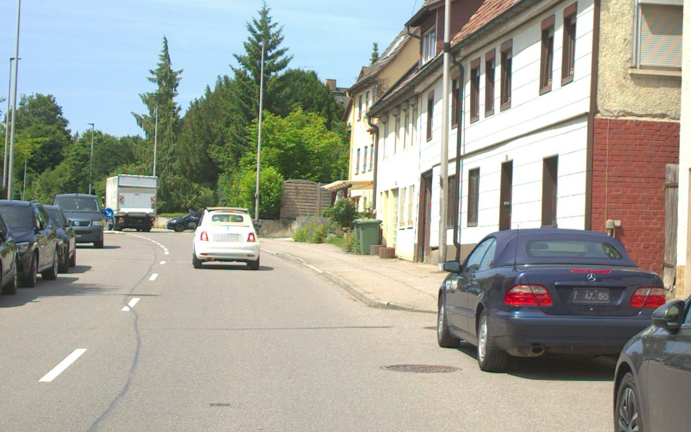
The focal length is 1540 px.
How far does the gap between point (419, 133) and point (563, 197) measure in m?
17.6

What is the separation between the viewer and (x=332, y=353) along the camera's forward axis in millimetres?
16179

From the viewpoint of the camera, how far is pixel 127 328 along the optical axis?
18.8 m

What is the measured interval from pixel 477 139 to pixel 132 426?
2448 cm

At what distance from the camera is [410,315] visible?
22.3 meters

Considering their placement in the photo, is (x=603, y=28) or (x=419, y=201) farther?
(x=419, y=201)

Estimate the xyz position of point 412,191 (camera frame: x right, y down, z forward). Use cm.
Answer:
(199, -74, 4599)

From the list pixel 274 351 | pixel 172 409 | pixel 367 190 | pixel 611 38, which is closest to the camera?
pixel 172 409

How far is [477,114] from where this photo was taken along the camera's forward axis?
1359 inches

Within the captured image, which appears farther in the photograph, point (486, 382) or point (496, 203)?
point (496, 203)

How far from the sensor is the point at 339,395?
1256 cm

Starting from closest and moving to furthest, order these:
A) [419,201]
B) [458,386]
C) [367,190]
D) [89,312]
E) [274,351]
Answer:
[458,386], [274,351], [89,312], [419,201], [367,190]

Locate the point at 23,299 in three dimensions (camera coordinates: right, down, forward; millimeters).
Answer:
(-4983, 1273, 23850)

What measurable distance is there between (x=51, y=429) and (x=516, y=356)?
536cm

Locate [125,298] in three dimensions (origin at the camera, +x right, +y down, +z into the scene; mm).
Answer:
(-3481, 1296, 24359)

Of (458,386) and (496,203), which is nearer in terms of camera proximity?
(458,386)

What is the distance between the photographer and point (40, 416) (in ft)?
36.7

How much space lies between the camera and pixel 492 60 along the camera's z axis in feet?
109

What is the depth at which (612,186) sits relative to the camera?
24.5 m

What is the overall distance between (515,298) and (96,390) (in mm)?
3873

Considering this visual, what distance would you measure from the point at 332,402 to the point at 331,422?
1024 millimetres

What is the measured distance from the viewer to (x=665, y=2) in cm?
2461

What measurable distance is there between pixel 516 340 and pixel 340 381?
1.79 metres
